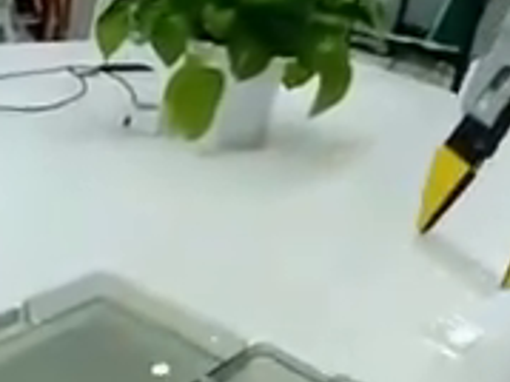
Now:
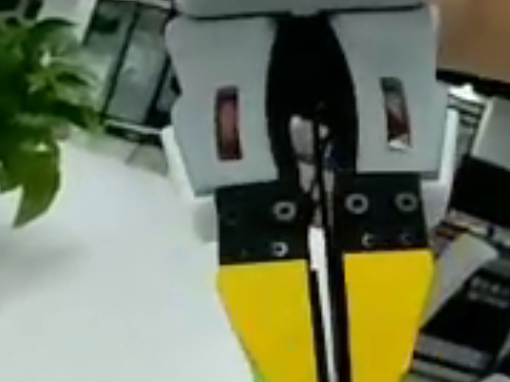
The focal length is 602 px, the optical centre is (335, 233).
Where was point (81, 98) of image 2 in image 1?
[368, 0]
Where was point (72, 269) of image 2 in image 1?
[364, 155]
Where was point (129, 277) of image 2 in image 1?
[411, 167]
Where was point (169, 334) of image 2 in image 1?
[454, 215]
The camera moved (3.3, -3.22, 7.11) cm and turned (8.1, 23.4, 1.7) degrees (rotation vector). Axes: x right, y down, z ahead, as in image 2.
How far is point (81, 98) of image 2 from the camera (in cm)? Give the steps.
Match in image 1: (368, 0)
Lens distortion: too large to triangulate
Estimated depth ≈ 63.8 cm
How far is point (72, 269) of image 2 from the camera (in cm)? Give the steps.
Match in image 1: (364, 155)
Lens distortion: too large to triangulate
Estimated depth ≈ 73.4 cm
